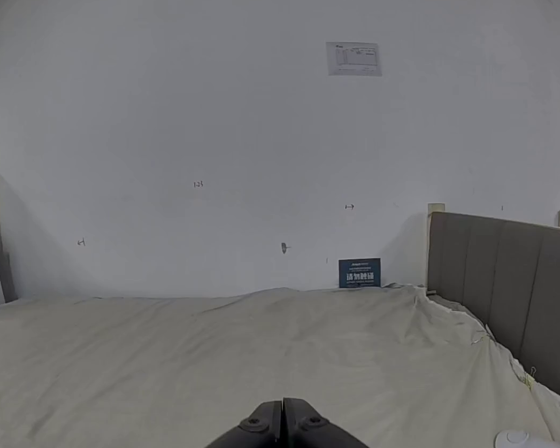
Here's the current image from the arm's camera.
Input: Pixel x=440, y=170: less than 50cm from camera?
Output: no
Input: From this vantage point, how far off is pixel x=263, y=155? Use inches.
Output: 47.6in
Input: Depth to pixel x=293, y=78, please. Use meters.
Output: 1.178m
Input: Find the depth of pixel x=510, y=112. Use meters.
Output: 1.123m
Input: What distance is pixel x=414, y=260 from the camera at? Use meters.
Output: 1.202m
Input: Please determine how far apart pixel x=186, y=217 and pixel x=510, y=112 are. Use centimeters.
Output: 156.6cm
